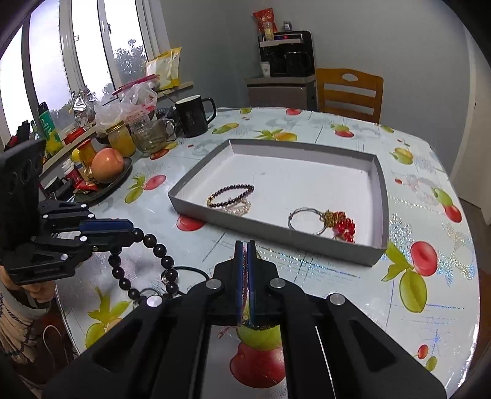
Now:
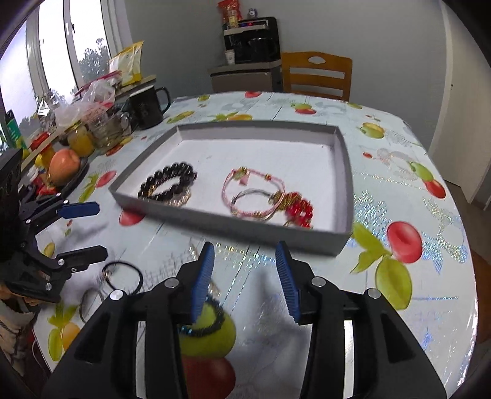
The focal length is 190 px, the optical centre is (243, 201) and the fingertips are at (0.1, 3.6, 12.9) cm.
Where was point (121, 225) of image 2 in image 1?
[180, 230]
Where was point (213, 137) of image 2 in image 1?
[263, 154]
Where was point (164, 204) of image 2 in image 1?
[226, 214]
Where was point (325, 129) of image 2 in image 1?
[364, 156]
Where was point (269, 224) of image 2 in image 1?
[320, 237]
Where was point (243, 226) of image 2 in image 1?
[298, 237]
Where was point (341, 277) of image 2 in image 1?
[373, 283]
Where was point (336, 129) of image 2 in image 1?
[374, 157]
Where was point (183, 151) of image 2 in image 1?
[235, 164]
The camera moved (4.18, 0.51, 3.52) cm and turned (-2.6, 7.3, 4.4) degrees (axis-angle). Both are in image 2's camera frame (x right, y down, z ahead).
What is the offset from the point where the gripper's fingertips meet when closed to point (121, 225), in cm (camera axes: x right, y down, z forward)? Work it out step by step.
Match in image 1: (180, 230)
Lens distortion: too large to triangulate
Estimated depth ≈ 21.5 cm
Right of the camera ≈ -16.4 cm
Down from the camera ≈ 3.3 cm
From the fingertips = (right, down, depth) - fingertips = (-16.4, 3.3, 21.5) - (0.1, 3.6, 12.9) = (-16.5, -0.3, 8.6) cm
Would the fingertips close on that exact spot? no
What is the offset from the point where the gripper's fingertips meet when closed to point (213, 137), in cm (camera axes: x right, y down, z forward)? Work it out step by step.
Match in image 1: (263, 154)
Lens distortion: too large to triangulate
Estimated depth ≈ 32.9 cm
Right of the camera ≈ -5.5 cm
Down from the camera ≈ -11.6 cm
From the fingertips = (right, down, depth) - fingertips = (-5.5, -11.6, 32.9) - (0.1, 3.6, 12.9) = (-5.6, -15.2, 20.0) cm
Would the fingertips close on that exact spot? no
